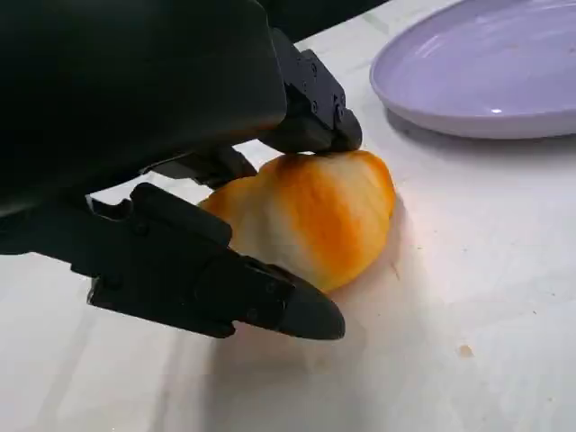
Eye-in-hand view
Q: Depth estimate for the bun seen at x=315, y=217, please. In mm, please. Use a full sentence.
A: Seen from the camera, the bun seen at x=315, y=217 lies at a depth of 128 millimetres.
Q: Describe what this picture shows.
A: A black gripper is closing around a white and orange bread-like object on a white surface, with part of a light purple plate at the upper right.
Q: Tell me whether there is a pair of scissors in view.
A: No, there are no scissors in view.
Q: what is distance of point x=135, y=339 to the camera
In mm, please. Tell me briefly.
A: Point x=135, y=339 has a depth from the camera of 169 millimetres.
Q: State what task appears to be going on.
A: The gripper seems to be grasping the bread-like item, perhaps to move it to the plate.
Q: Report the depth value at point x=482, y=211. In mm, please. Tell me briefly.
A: Point x=482, y=211 lies at roughly 149 millimetres from the camera.
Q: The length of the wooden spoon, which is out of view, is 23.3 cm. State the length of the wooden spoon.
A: The wooden spoon is 23.3 cm long.
